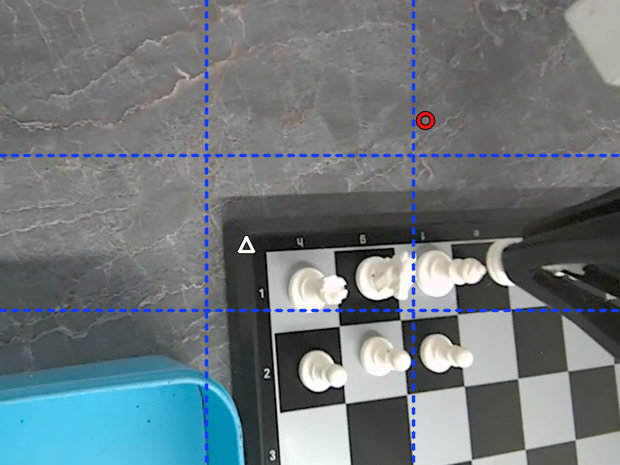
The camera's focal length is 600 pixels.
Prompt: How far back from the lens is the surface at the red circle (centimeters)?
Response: About 32.5 cm

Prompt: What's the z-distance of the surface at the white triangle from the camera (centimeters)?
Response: About 25.8 cm

